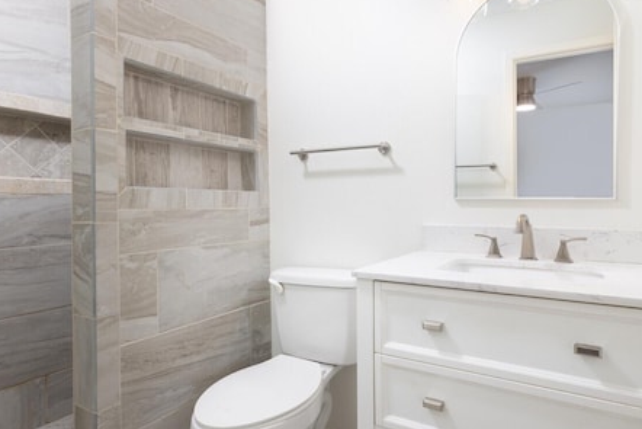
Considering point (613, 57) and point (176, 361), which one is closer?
point (613, 57)

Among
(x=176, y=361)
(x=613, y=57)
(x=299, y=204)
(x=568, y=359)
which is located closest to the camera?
(x=568, y=359)

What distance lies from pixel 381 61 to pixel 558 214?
0.96 metres

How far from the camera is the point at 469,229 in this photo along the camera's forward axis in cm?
152

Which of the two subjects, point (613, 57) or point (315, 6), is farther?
point (315, 6)

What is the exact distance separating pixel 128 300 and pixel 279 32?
55.9 inches

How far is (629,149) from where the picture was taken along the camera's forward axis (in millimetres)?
1272

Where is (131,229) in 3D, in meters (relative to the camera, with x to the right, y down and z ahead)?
(-0.69, 0.05, 1.49)

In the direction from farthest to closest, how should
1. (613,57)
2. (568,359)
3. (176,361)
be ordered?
(176,361) > (613,57) > (568,359)

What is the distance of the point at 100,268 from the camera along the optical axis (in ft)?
4.55

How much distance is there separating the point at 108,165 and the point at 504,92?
1463 millimetres

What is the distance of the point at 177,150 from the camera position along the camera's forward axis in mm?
1746

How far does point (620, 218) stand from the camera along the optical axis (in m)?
1.29

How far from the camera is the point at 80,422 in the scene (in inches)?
55.4

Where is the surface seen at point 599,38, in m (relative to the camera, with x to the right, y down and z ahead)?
(0.96, -0.60, 1.30)

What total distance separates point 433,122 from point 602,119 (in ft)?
1.93

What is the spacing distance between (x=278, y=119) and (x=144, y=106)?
644mm

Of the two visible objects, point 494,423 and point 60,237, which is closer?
point 494,423

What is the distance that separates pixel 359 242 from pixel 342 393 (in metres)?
0.71

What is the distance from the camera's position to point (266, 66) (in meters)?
2.05

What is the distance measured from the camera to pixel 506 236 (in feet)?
4.79

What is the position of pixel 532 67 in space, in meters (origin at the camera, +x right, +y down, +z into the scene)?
(0.78, -0.54, 1.41)

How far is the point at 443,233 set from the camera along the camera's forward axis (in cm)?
157
